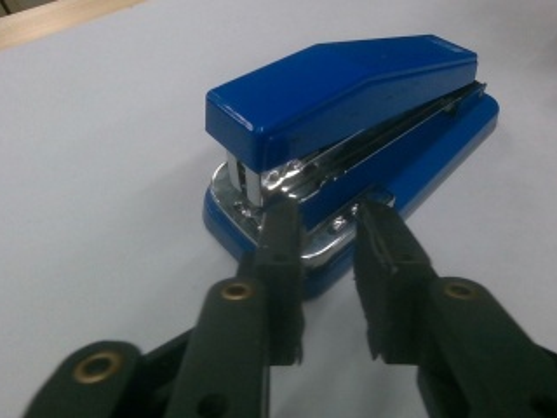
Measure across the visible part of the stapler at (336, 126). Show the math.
Physical span ≈ 11.4 cm
Edge pixels: (216, 237), (433, 37)
Span in the image = sqrt((433 - 216)^2 + (237 - 37)^2) = 295 px
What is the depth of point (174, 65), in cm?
20.7
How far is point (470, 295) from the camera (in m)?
0.066
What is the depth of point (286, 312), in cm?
7.5
